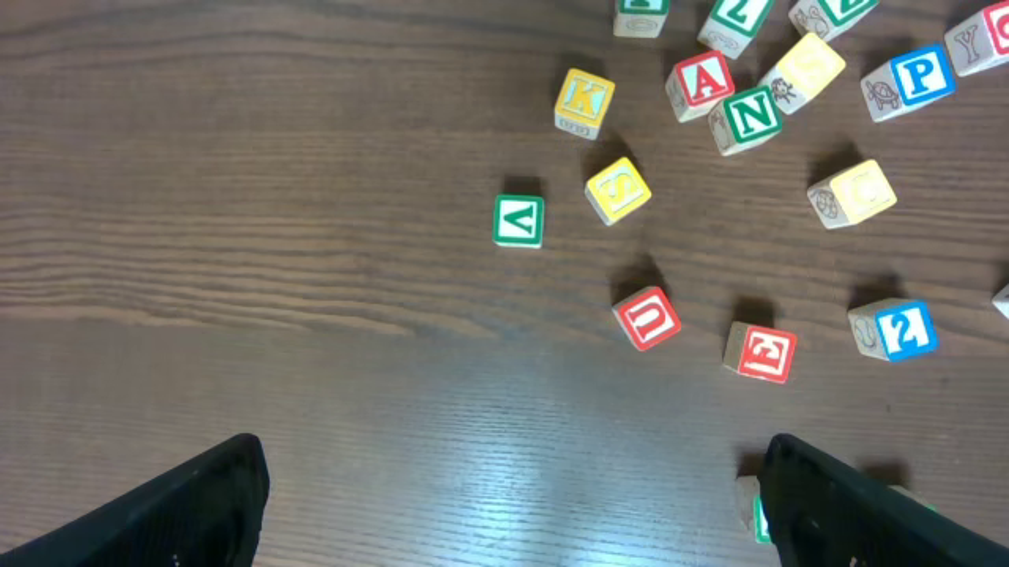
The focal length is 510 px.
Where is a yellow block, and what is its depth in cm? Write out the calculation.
Pixel: (811, 65)
Edges: (793, 48), (829, 84)
Apparent size = sqrt((829 - 793)**2 + (84 - 48)**2) = 51 px
True size ~ 3.0 cm
Depth = focal length * true size / apparent size = 510 * 3.0 / 51 = 30.0 cm
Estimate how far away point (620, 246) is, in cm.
34.6
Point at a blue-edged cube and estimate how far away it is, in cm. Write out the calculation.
Pixel: (891, 323)
Edges: (885, 301), (903, 360)
Apparent size = sqrt((903 - 885)**2 + (360 - 301)**2) = 62 px
True size ~ 3.6 cm
Depth = focal length * true size / apparent size = 510 * 3.6 / 62 = 29.6 cm
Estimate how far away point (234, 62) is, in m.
0.372
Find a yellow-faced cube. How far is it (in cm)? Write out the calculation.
Pixel: (618, 191)
Edges: (593, 207), (641, 176)
Apparent size = sqrt((641 - 593)**2 + (207 - 176)**2) = 57 px
True size ~ 3.4 cm
Depth = focal length * true size / apparent size = 510 * 3.4 / 57 = 30.4 cm
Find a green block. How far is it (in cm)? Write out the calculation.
Pixel: (521, 210)
Edges: (517, 247), (520, 196)
Apparent size = sqrt((520 - 517)**2 + (247 - 196)**2) = 51 px
True size ~ 3.2 cm
Depth = focal length * true size / apparent size = 510 * 3.2 / 51 = 32.0 cm
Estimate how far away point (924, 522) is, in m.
0.062
